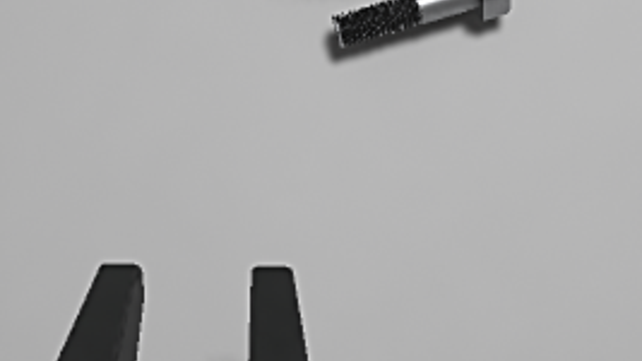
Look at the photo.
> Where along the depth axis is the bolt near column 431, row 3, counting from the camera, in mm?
196 millimeters.
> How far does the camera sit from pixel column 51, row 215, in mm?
It's about 205 millimeters away.
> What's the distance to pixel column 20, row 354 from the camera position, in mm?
Somewhere near 202 millimeters.
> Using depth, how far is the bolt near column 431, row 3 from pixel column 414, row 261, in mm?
57 millimeters
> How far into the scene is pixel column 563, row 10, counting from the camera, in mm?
Around 205 millimeters.
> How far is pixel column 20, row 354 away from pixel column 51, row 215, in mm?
Straight line: 33 millimeters.
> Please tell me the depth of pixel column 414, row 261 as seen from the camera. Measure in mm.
201 millimeters or so.
